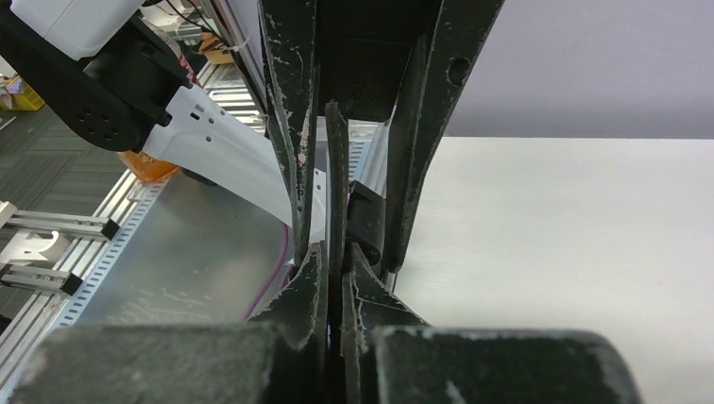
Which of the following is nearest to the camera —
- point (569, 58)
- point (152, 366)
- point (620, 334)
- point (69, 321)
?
point (152, 366)

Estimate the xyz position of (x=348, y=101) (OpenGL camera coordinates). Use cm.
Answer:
(-0.4, 4.7, -19.1)

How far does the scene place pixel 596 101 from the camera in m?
0.609

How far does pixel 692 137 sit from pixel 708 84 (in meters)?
0.090

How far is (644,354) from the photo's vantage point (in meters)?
0.423

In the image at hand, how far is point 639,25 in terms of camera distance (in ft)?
1.683

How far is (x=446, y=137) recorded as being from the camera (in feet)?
2.222

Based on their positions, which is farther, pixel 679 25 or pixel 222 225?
pixel 222 225

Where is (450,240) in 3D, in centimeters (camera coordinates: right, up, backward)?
(12.6, -5.1, -55.5)

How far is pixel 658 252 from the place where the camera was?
1.587 feet

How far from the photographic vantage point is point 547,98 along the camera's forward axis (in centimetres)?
62.4

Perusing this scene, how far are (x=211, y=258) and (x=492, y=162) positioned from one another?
45.4 cm

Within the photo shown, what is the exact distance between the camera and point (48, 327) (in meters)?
0.608

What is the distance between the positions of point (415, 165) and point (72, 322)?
2.200 ft

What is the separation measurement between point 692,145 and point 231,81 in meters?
0.850

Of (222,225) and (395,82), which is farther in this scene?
(222,225)

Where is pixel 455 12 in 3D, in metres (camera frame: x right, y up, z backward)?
(0.032, 0.061, -0.133)

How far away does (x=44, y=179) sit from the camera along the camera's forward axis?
228.6 centimetres

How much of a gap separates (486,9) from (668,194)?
20.85 inches

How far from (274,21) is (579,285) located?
0.476 meters

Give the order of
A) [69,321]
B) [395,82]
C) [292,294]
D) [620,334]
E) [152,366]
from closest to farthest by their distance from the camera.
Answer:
[152,366] → [292,294] → [395,82] → [620,334] → [69,321]

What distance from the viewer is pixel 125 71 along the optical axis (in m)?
0.318

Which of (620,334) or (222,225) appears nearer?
(620,334)
